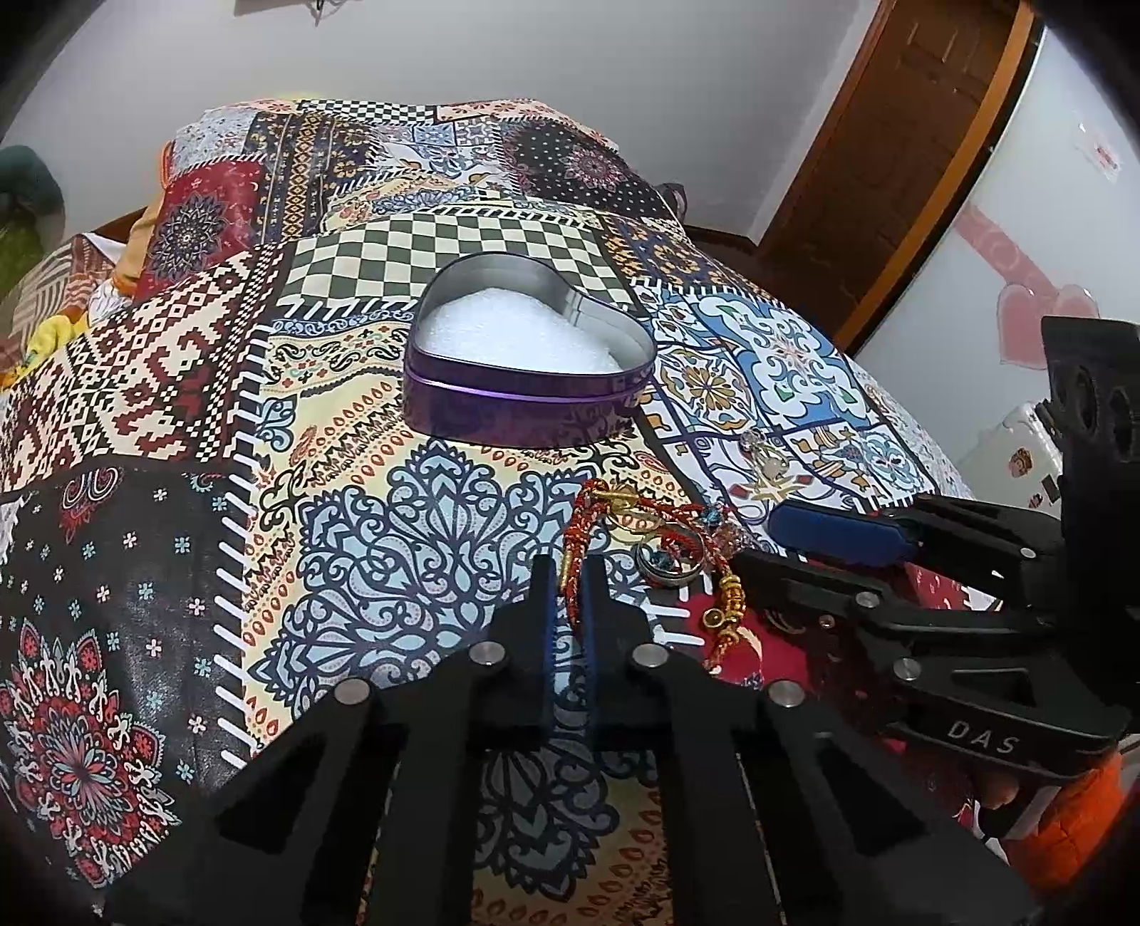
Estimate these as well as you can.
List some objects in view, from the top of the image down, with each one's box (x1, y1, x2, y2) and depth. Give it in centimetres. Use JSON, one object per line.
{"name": "purple heart-shaped tin", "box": [403, 252, 656, 448], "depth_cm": 14.2}
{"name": "silver ring", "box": [633, 526, 704, 588], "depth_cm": 12.8}

